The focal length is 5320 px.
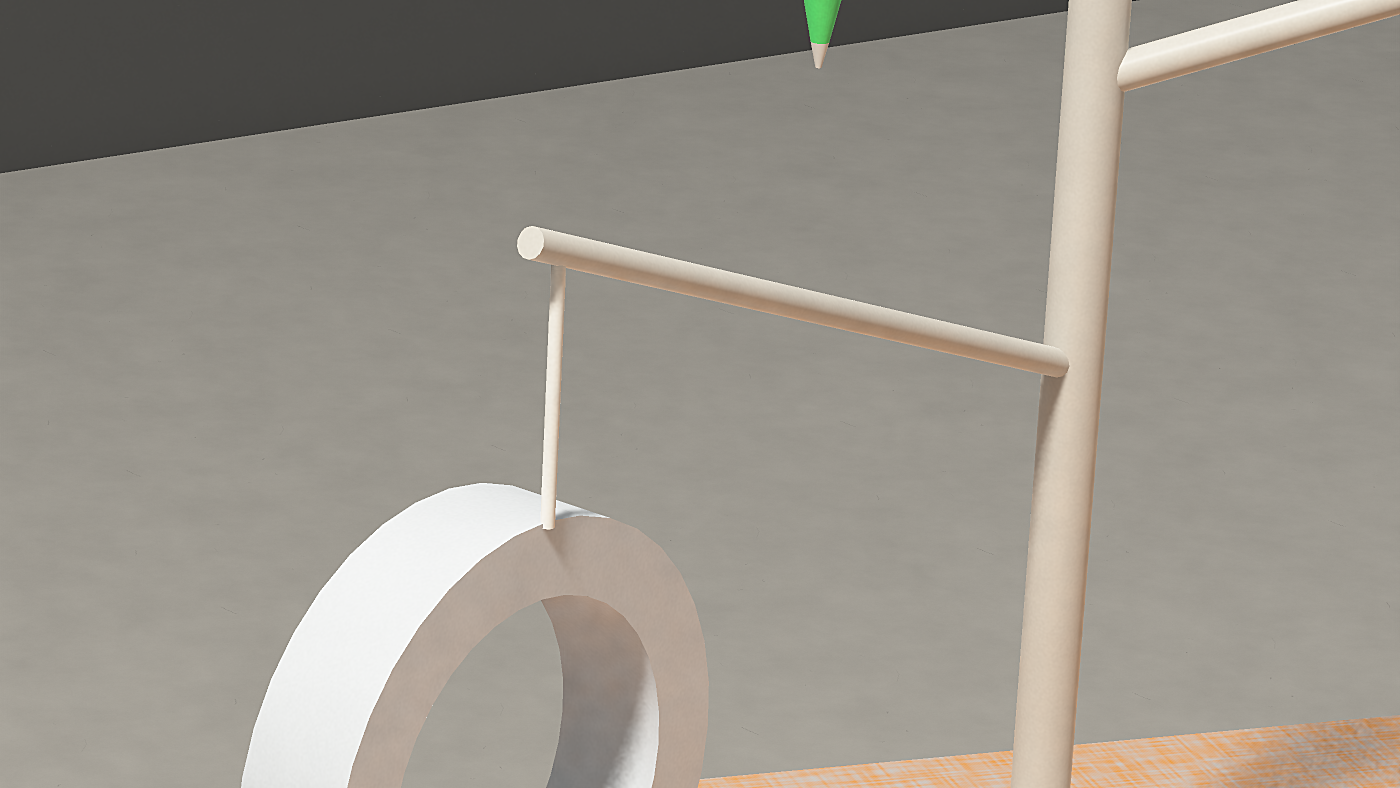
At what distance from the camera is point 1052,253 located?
1084 mm

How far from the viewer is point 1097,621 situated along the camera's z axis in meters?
3.52

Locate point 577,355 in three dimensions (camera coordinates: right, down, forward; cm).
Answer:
(-9.2, -2.9, 398.2)

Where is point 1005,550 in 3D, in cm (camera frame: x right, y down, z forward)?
(20.9, 10.7, 363.3)

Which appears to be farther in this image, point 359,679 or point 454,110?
point 454,110

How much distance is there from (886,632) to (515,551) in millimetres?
2521

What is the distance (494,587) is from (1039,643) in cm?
18.3

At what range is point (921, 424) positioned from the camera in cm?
387.2

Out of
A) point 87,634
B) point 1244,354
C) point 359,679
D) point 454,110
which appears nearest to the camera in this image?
point 359,679

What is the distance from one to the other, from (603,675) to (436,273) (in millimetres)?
3146

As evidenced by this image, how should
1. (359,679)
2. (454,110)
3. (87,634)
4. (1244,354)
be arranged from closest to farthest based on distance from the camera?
(359,679) → (87,634) → (1244,354) → (454,110)

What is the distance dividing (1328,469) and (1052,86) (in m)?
1.00

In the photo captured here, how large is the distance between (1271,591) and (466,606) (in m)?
2.66

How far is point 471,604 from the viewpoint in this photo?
95.8cm

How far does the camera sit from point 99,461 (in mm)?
3711

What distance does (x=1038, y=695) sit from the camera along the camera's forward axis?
1112 mm

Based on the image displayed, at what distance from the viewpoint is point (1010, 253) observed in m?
4.28

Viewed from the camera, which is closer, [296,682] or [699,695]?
[296,682]

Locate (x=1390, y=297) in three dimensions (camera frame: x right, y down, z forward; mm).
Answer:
(548, -77, 4218)

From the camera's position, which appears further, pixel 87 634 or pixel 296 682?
pixel 87 634

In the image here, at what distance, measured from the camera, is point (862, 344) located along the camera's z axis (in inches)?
159.07

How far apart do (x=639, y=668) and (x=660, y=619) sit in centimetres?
1.1

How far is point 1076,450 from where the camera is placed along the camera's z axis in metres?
1.09
